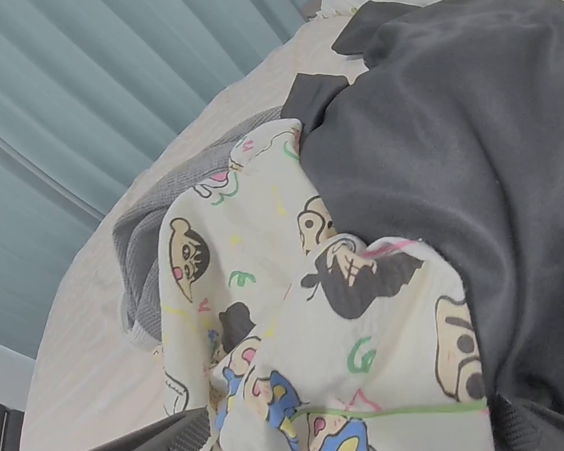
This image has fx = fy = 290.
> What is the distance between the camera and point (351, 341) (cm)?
Estimated at 9.6 cm.
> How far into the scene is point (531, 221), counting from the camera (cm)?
Looks like 7.8 cm.
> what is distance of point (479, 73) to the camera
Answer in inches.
4.2 in.
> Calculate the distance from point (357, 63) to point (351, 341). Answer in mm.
Just about 427 mm.
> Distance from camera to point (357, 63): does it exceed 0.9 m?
No.
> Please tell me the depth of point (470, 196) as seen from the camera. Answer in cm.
Approximately 8.7 cm.
